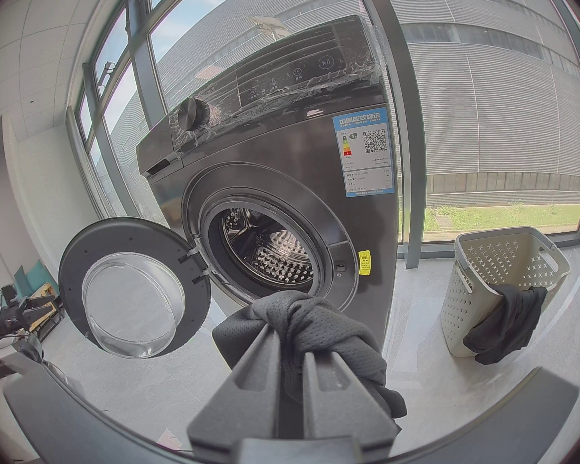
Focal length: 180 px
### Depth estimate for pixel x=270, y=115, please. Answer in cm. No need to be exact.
22cm

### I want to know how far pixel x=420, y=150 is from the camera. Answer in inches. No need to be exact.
22in

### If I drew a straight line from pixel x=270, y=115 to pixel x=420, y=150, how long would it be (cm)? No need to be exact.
65cm

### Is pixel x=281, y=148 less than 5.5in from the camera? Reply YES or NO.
NO

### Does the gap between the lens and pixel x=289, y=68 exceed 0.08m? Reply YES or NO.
YES

